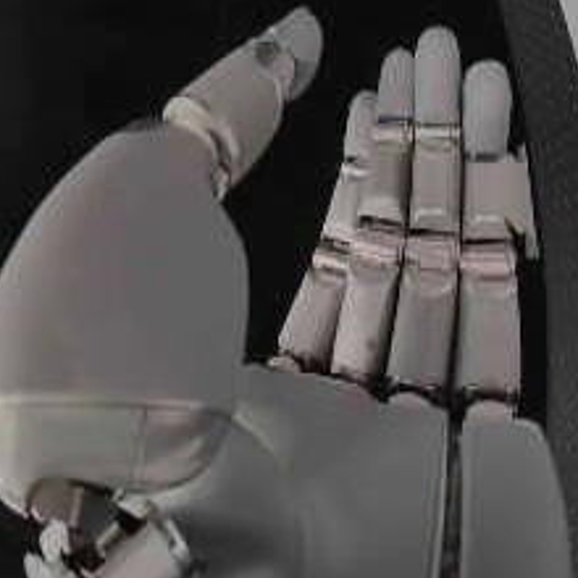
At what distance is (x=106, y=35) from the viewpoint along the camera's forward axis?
672mm

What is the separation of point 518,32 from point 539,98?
5.7 centimetres

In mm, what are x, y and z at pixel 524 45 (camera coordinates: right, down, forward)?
(204, -148, 236)

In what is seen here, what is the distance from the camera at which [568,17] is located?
0.542 feet

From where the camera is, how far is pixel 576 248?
20.5 cm

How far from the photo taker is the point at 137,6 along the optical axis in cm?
66.3

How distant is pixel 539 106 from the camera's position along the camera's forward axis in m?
0.228

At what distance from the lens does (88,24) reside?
683 mm

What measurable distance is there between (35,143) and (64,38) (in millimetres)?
235

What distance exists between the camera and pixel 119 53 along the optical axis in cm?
66.4

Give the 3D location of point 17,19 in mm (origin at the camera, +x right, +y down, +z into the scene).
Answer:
(-795, -572, 712)

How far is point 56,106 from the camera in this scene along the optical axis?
0.679 metres

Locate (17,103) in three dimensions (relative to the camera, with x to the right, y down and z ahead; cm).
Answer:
(-69.5, -33.5, 69.1)

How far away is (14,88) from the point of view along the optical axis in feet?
2.283
